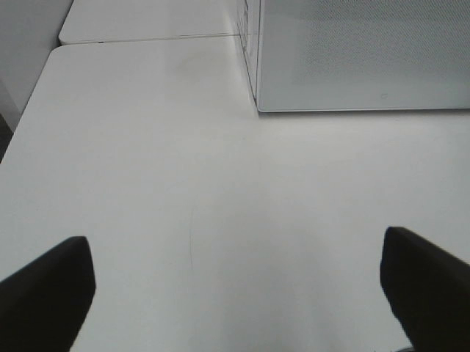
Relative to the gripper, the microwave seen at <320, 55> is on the right.
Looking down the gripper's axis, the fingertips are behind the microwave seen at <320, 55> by 38.4 cm.
